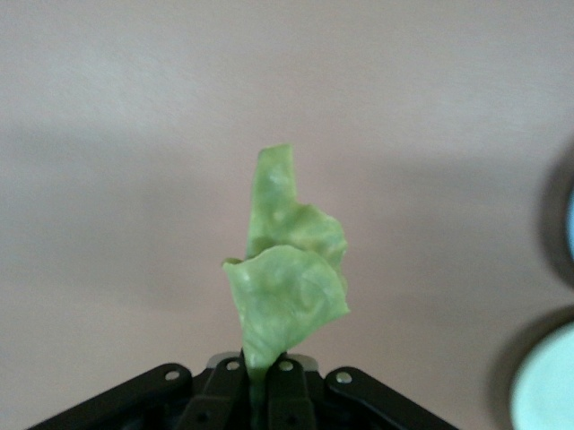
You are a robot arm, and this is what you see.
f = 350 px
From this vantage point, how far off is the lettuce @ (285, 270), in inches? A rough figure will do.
4 inches
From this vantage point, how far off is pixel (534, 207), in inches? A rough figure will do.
12 inches
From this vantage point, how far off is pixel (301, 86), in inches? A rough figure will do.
12 inches
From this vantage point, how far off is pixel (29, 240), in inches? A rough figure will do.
13 inches
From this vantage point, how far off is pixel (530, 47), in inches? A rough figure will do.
11 inches
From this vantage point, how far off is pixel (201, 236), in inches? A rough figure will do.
13 inches
